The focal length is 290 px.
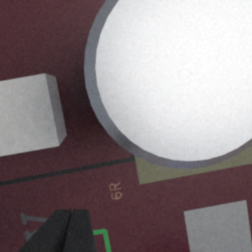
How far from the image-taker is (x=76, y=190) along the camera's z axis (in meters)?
0.21

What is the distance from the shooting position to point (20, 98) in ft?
0.53

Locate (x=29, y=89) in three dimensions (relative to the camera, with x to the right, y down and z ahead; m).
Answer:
(-0.055, -0.021, 0.160)

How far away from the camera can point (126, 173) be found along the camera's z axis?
0.22 metres

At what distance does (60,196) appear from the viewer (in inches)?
8.39

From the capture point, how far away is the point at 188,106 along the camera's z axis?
0.10 metres

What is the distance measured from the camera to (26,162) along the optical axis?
8.16 inches

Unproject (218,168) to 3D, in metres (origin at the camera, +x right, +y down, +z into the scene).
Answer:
(0.069, 0.032, 0.223)

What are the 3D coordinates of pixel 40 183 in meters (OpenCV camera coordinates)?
(-0.064, 0.043, 0.210)

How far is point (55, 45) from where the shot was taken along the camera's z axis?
0.654 ft

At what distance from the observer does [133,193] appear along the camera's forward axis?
0.22 m

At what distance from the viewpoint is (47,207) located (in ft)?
0.70
